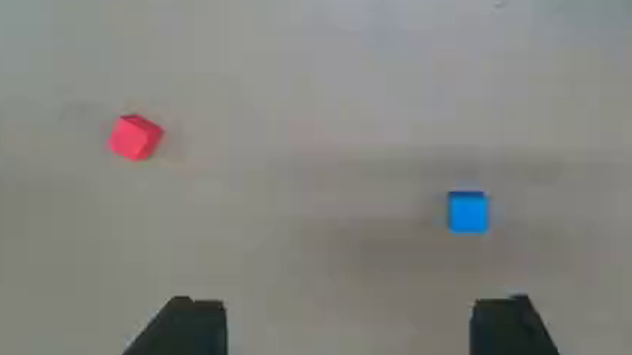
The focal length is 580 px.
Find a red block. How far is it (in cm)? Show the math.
Location: (136, 135)
Endpoints: (114, 128), (154, 148)
Apparent size = sqrt((154 - 114)^2 + (148 - 128)^2) = 45 px
Real size: about 4.3 cm
Distance = focal length * real size / apparent size = 580 * 4.3 / 45 = 55.4 cm
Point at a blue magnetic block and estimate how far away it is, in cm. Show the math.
Location: (466, 205)
Endpoints: (448, 212), (488, 212)
Apparent size = 488 - 448 = 40 px
Real size: about 4.0 cm
Distance = focal length * real size / apparent size = 580 * 4.0 / 40 = 58.0 cm
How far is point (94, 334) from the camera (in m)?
0.649
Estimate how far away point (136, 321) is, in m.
0.643
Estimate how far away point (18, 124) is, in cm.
62.0
